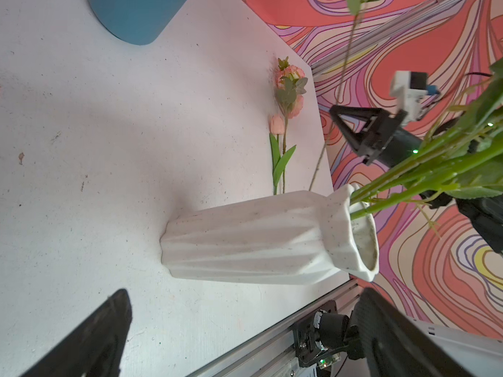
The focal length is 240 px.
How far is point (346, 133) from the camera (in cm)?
40.6
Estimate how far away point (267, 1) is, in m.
0.695
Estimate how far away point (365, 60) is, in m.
0.851
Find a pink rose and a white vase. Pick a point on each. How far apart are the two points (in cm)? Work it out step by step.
Pink rose: at (294, 112), depth ≈ 63.3 cm
White vase: at (284, 238), depth ≈ 19.6 cm
Offset across the image ≈ 20.6 cm
Depth offset = 63.3 - 19.6 = 43.7 cm
Distance = sqrt(offset across the image^2 + depth offset^2) = sqrt(20.6^2 + 43.7^2) = 48.3 cm
